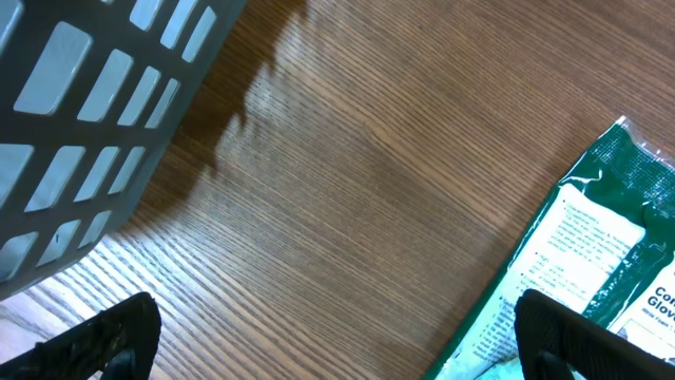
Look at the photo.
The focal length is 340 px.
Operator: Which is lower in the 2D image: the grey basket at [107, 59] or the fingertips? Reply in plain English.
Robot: The fingertips are lower in the 2D image.
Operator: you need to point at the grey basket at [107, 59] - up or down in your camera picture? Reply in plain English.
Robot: That's a move up.
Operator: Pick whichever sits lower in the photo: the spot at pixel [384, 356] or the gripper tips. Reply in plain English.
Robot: The spot at pixel [384, 356] is lower in the photo.
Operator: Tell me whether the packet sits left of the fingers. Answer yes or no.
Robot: No.
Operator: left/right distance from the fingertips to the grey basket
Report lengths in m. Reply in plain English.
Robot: Estimate: 0.085 m left.
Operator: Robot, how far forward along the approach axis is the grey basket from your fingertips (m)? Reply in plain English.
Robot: Approx. 0.062 m.
